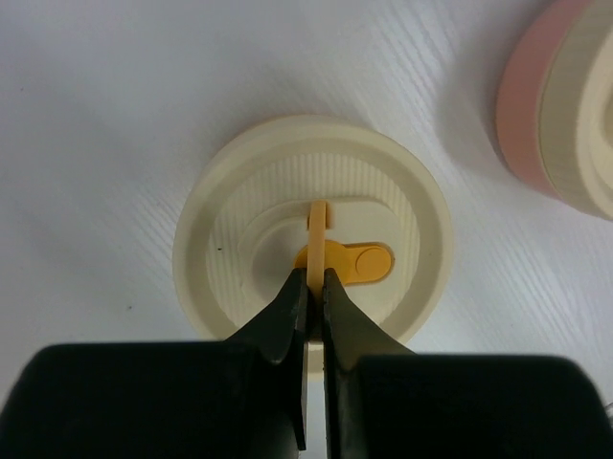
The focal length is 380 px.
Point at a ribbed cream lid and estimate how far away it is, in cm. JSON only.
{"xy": [578, 96], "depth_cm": 14.3}
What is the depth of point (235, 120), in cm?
18.6
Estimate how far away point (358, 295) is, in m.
0.161
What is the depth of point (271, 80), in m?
0.182
